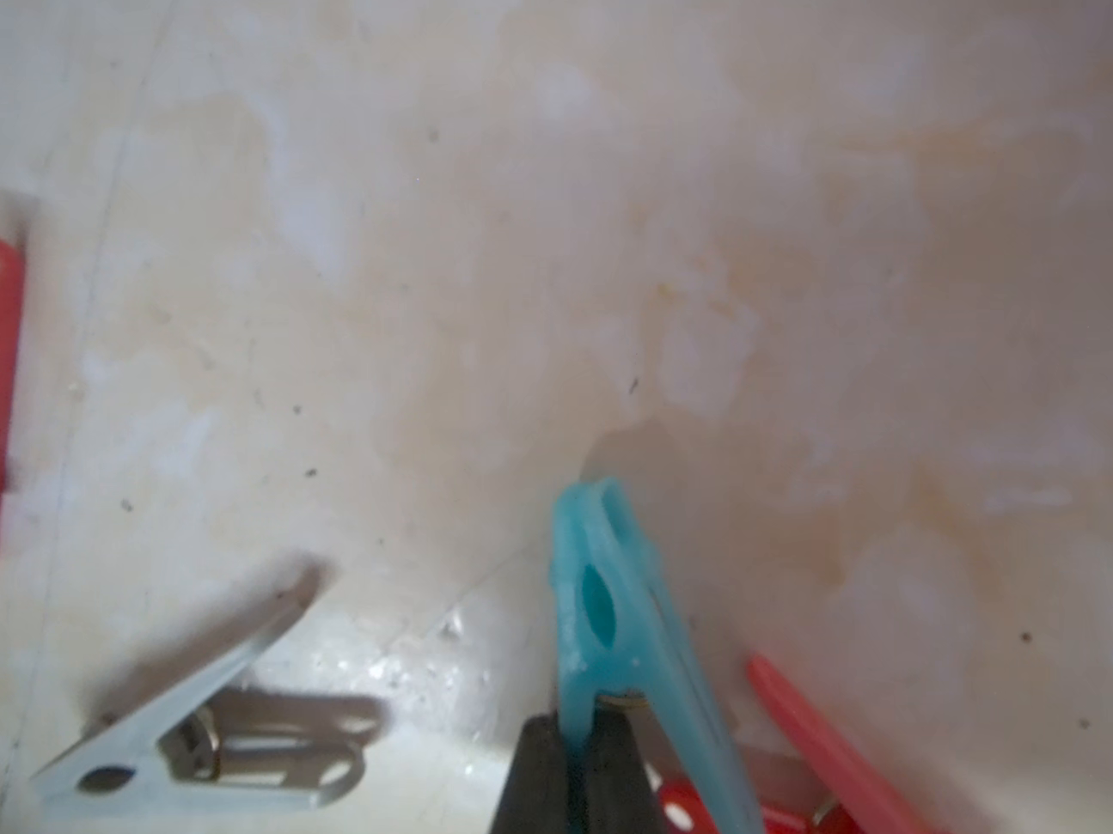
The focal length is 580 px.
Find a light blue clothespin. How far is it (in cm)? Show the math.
Location: (624, 639)
Edges: (558, 715), (695, 660)
Apparent span = sqrt((695 - 558)^2 + (715 - 660)^2) = 148 px
Physical span: about 2.2 cm
Distance from the camera = focal length * physical span / apparent span = 580 * 2.2 / 148 = 8.6 cm
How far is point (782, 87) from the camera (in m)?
0.082
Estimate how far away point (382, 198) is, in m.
0.089
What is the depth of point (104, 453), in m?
0.100
